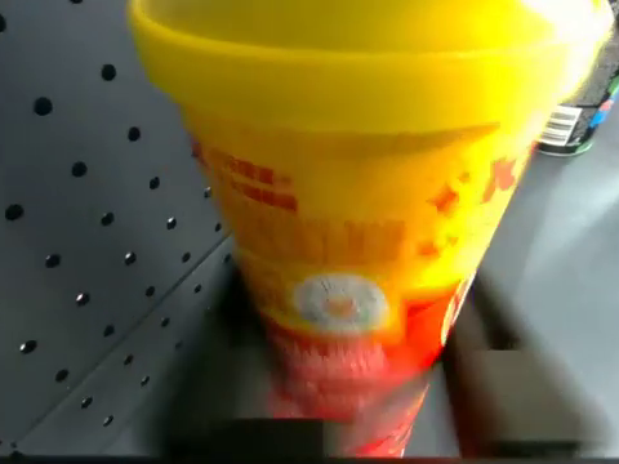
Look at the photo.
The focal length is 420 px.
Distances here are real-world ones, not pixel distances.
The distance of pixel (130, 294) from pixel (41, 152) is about 3.1in.
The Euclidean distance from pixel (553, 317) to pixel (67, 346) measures 10.2in.
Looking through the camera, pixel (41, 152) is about 5.5in away.
